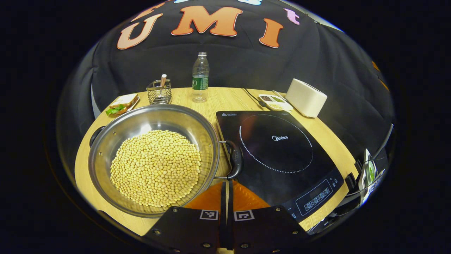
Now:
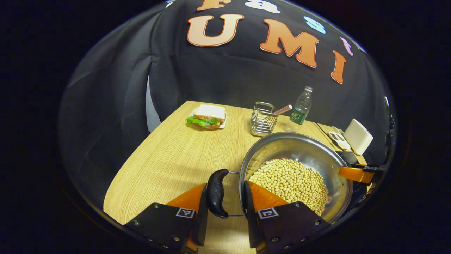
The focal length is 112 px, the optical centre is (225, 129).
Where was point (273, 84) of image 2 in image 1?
[188, 62]
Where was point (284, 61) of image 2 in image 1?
[198, 38]
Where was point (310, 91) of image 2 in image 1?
[204, 55]
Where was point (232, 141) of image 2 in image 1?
hidden
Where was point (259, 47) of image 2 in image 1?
[170, 34]
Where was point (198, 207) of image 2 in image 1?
on the gripper
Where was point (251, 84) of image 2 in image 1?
[168, 68]
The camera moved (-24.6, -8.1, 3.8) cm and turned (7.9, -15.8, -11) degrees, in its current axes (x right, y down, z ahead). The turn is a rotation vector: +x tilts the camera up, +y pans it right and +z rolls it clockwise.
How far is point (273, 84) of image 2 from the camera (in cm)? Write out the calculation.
Same point in image 1: (188, 62)
Lens distortion: too large to triangulate
Estimated depth ≈ 54.2 cm
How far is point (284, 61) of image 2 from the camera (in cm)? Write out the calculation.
Same point in image 1: (198, 38)
Lens distortion: too large to triangulate
Estimated depth ≈ 43.8 cm
